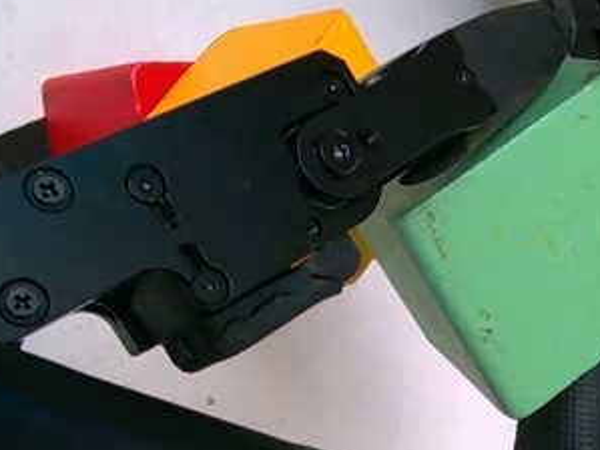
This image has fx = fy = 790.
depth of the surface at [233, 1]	294 mm
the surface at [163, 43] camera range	276 mm
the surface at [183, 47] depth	281 mm
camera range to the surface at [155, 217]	82 mm
